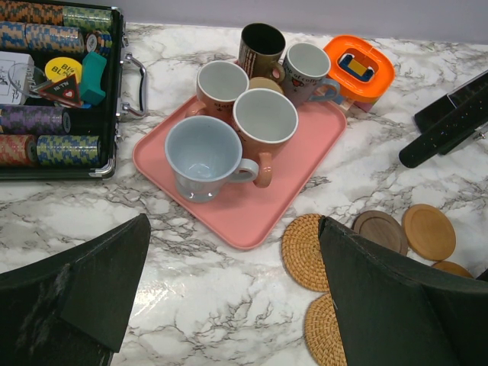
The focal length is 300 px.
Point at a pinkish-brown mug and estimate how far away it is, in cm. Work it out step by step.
Location: (264, 117)
Edges: (232, 122), (282, 147)
Span in pixels = sqrt((282 - 232)^2 + (147 - 122)^2) = 56 px
Actual span: about 6.7 cm
Depth = focal length * actual span / span in pixels = 300 * 6.7 / 56 = 35.9 cm
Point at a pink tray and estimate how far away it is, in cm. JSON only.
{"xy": [245, 213], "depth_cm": 41.5}
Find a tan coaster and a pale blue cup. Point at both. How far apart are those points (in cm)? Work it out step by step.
Tan coaster: pixel (300, 245), depth: about 40.9 cm
Pale blue cup: pixel (202, 146), depth: about 38.2 cm
Gap across the image: about 18.6 cm
Depth gap = 40.9 - 38.2 = 2.7 cm
Straight-line distance = sqrt(gap across the image^2 + depth gap^2) = sqrt(18.6^2 + 2.7^2) = 18.8 cm
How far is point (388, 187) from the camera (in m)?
0.486
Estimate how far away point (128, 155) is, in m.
0.419
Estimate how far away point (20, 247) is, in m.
0.345
